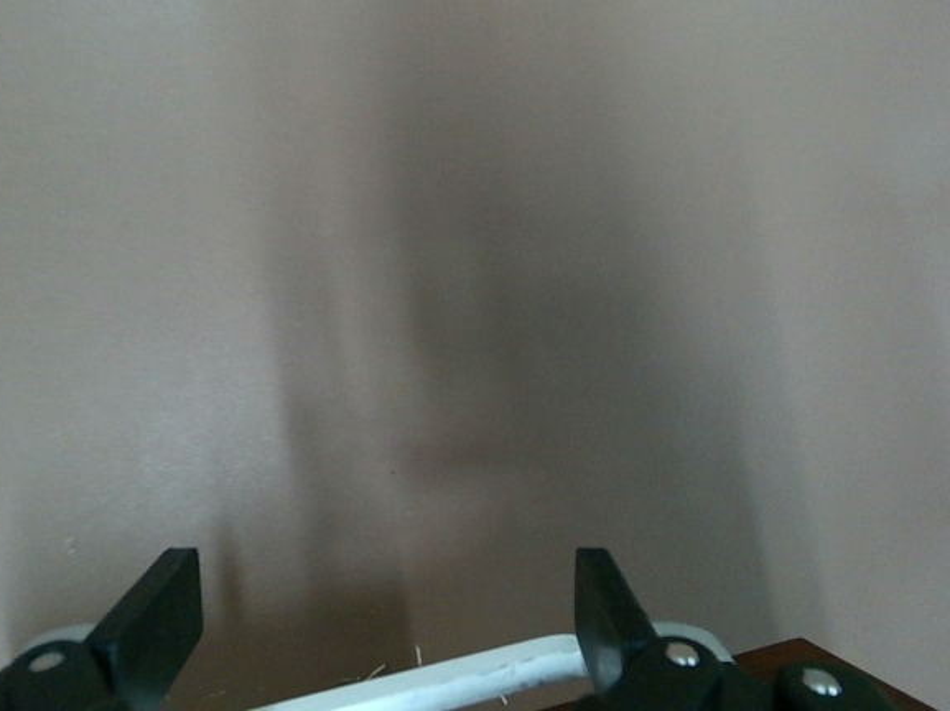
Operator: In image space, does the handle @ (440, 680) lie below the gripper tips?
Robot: yes
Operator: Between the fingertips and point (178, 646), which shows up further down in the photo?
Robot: point (178, 646)
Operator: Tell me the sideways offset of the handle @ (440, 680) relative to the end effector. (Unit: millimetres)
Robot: 14mm to the right
